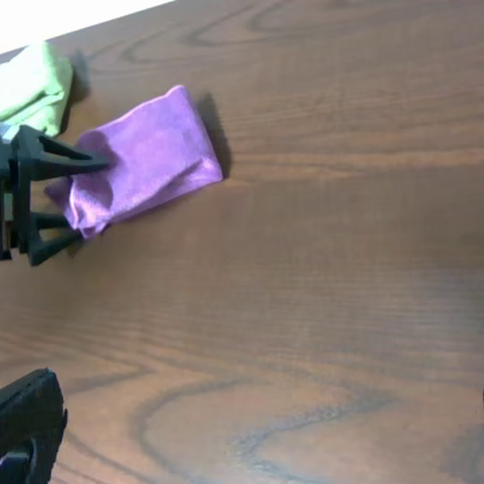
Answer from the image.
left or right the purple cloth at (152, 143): Left
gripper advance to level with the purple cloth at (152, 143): 35.6 cm
